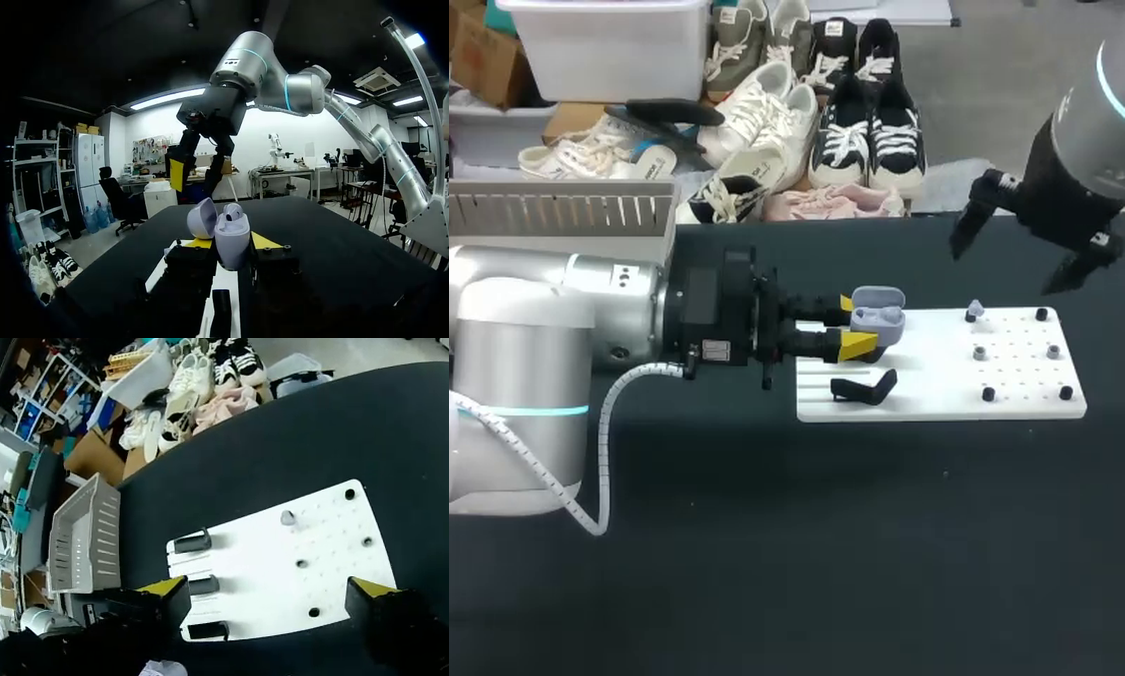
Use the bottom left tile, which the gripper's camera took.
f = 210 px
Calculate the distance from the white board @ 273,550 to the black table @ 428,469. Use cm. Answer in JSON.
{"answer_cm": 23.8}
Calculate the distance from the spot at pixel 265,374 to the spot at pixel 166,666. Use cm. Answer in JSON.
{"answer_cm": 85.5}
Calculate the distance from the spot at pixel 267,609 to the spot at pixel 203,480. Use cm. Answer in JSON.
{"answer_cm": 21.9}
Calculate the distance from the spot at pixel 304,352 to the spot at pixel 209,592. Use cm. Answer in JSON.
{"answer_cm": 185.0}
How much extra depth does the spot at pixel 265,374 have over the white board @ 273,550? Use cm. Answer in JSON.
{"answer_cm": 43.1}
